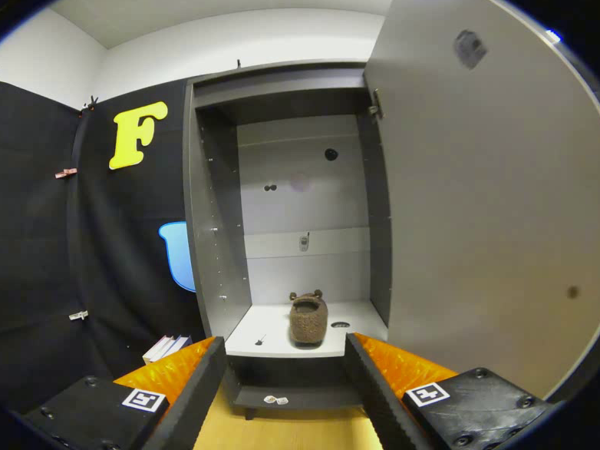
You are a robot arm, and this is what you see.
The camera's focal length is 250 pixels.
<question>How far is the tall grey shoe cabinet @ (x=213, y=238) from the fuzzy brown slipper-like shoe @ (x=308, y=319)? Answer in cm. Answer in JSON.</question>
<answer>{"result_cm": 25.0}</answer>
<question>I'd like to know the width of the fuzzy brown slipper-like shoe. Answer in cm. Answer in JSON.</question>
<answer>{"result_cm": 7.0}</answer>
